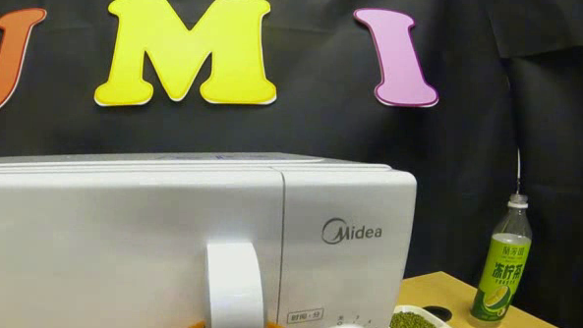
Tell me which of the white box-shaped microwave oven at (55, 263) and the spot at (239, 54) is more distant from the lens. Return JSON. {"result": "spot at (239, 54)"}
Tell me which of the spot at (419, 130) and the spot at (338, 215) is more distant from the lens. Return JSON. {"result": "spot at (419, 130)"}
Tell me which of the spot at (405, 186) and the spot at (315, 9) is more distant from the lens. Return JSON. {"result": "spot at (315, 9)"}
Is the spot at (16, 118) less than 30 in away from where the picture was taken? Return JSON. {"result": true}
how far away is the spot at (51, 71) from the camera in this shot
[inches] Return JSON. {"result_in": 17.0}
